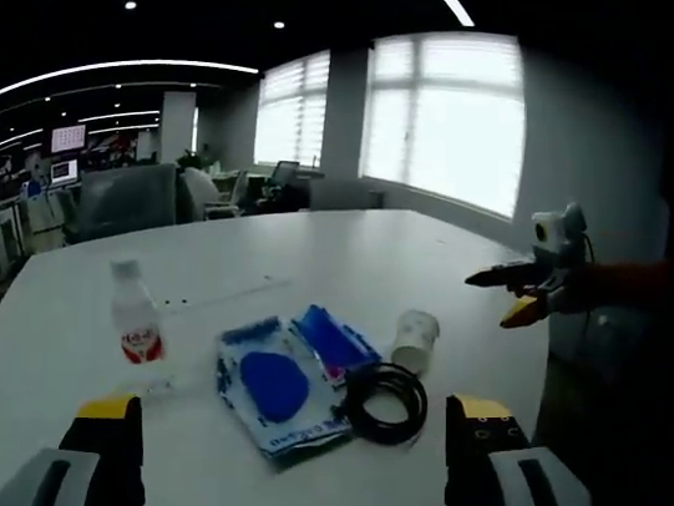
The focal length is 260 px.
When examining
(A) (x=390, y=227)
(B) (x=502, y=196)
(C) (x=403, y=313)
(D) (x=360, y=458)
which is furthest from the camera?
(B) (x=502, y=196)

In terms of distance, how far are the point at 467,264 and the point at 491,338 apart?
396 millimetres

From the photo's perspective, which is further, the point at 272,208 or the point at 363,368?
the point at 272,208

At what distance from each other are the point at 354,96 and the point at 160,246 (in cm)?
292.5

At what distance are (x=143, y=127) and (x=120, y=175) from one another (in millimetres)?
5380

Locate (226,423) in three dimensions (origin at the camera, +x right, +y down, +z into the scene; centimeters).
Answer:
(-12.1, 19.1, 23.4)

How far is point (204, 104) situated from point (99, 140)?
2.763m

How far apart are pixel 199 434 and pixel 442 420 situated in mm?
295

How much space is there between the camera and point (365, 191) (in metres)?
2.811

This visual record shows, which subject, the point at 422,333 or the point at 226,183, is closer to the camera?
the point at 422,333

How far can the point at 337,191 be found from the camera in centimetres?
274.5

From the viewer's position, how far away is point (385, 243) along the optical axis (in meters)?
0.864

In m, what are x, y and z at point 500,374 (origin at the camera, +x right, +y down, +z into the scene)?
(0.283, 0.194, 0.349)

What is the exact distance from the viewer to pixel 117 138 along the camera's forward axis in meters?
3.885

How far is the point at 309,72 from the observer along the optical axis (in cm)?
324.0

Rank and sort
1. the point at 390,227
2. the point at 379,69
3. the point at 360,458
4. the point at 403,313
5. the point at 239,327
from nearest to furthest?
the point at 360,458 → the point at 239,327 → the point at 403,313 → the point at 390,227 → the point at 379,69

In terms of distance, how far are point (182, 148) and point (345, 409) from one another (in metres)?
5.510

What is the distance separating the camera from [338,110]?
301.0 centimetres

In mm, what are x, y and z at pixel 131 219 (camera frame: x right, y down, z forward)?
(-851, -159, 859)

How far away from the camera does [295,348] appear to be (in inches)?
14.08

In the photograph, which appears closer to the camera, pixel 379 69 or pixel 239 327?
pixel 239 327

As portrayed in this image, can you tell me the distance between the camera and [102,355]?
26.3 cm

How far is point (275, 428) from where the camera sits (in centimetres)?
24.0
